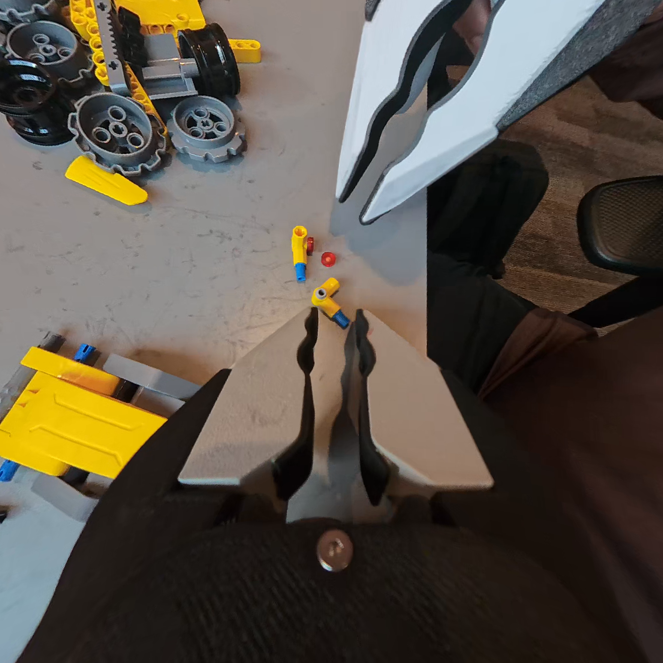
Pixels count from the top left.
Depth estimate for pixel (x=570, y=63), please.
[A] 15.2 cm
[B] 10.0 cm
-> [B] 10.0 cm
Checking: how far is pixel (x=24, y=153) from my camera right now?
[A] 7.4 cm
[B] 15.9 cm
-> [B] 15.9 cm
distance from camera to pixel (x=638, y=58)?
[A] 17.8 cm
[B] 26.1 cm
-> [A] 17.8 cm
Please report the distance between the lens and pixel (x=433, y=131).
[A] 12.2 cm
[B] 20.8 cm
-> [A] 12.2 cm
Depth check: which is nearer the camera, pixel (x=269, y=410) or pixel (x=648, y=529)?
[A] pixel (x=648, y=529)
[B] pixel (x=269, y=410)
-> [B] pixel (x=269, y=410)
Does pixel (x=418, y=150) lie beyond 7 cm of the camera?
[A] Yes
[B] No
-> [A] Yes
